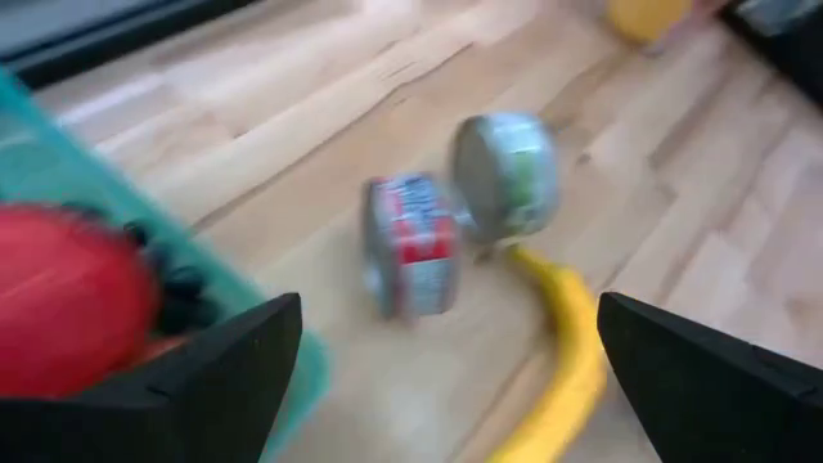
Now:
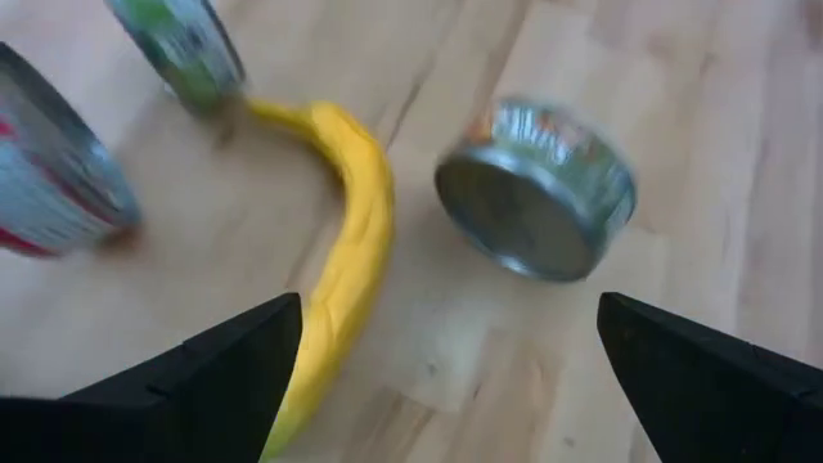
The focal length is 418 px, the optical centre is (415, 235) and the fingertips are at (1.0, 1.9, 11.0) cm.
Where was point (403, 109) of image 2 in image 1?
[605, 284]
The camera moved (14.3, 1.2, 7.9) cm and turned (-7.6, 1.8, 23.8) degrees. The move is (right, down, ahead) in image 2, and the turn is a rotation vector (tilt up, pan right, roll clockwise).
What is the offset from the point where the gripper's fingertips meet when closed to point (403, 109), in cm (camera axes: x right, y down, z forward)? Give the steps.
Match in image 1: (605, 284)
Lens distortion: small
Corrected for the turn = (605, 284) rotated by (7.6, -1.8, -23.8) degrees = (583, 152)
Disparity in x = 583 - 403 = 180 px
Pixels from centre = 583 - 415 = 168 px
Depth = (focal length × move right - pixels from centre × move ahead) / disparity = (418 × 14.3 - 168 × 7.9) / 180 = (5977.4 - 1327.2) / 180 = 4650.2 / 180 = 25.8 cm
Right of the camera = (x - centre x) × depth / focal length = (403 - 415) × 25.8 / 418 = -0.7 cm
Down from the camera = (y - centre y) × depth / focal length = (109 - 235) × 25.8 / 418 = -7.8 cm
From the fingertips = (right, down, depth) - fingertips = (-0.7, -7.8, 25.8) - (1.0, 1.9, 11.0) = (-1.7, -9.7, 14.8) cm
Would closing now pinch that exact spot? no
